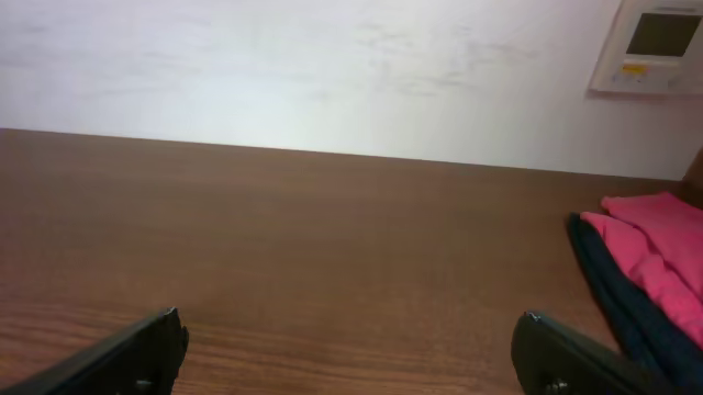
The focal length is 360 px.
Input: Estimate the real-world distance between the wall panel at pixel (654, 43) and point (353, 46). Report lengths in mm. Format: JSON
Output: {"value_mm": 433}
Input: How far are point (213, 331) and point (625, 259) from each other? Report lengths in mm. Format: JSON
Output: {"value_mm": 414}
Input: Depth estimate for point (353, 46), please. Report lengths in mm. Format: JSON
Output: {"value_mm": 548}
Input: how far is it point (134, 246) to point (119, 341)
Report lengths in mm. Format: JSON
Output: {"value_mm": 364}
Input: What's the camera depth reading for the wall panel at pixel (654, 43)? Report lengths in mm. Format: JSON
Output: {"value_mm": 506}
Input: Distance to point (625, 259) exceeds distance to point (119, 341) by how much? Report lengths in mm. Format: JSON
Output: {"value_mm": 302}
